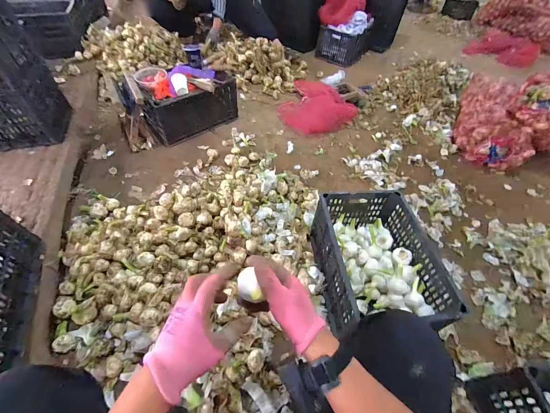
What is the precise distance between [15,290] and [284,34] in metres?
2.257

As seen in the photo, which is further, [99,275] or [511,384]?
[99,275]

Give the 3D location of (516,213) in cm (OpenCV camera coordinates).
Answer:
(109.2, 3.0, 117.3)

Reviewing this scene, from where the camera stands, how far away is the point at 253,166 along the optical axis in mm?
1239

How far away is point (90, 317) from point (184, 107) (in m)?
0.946

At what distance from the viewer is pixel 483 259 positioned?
1.027m

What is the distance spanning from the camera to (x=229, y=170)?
1169 mm

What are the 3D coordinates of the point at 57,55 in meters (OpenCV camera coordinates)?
(-1.211, -0.839, 1.447)

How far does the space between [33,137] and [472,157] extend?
6.543 ft

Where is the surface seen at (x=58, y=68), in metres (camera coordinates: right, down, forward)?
(-1.204, -0.766, 1.446)

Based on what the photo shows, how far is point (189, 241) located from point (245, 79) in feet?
3.927

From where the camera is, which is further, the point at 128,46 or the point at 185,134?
the point at 128,46

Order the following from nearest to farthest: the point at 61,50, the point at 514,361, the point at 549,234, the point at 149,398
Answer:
1. the point at 149,398
2. the point at 514,361
3. the point at 549,234
4. the point at 61,50

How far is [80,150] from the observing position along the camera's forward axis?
3.728 feet

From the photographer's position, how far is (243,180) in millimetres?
1112

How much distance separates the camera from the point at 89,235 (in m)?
0.902

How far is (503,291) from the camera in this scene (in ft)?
3.046

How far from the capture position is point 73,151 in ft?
3.560

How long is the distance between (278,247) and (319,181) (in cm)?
45.0

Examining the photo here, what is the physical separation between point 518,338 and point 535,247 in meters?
0.393

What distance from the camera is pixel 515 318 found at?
87.8 centimetres

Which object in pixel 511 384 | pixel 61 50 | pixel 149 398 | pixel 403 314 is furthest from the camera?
pixel 61 50
